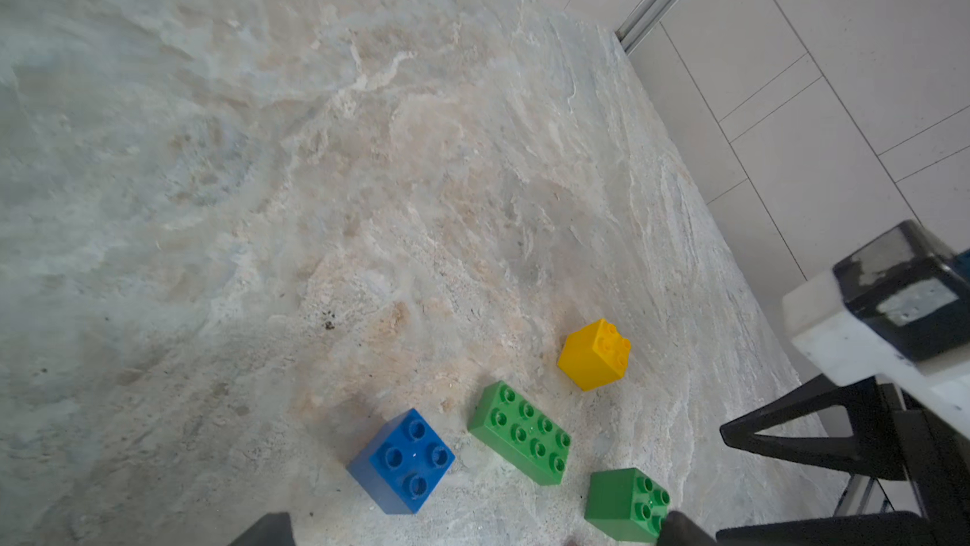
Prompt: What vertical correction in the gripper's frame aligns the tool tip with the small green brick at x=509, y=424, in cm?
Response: 7 cm down.

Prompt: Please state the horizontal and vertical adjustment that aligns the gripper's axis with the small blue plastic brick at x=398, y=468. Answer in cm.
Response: 3 cm left, then 4 cm down.

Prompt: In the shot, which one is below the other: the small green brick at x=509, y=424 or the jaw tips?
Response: The jaw tips.

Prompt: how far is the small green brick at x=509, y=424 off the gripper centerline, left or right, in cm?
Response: 2 cm right.

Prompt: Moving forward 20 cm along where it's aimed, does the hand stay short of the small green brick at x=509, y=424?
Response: No.

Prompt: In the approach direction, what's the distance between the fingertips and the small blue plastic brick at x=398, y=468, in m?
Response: Approx. 0.05 m.

